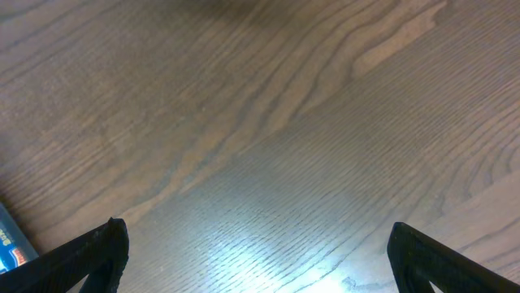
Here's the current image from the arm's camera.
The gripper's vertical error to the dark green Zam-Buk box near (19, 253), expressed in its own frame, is 139 millimetres down.
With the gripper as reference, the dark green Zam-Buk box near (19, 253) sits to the left.
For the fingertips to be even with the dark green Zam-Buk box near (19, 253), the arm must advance 123 millimetres.
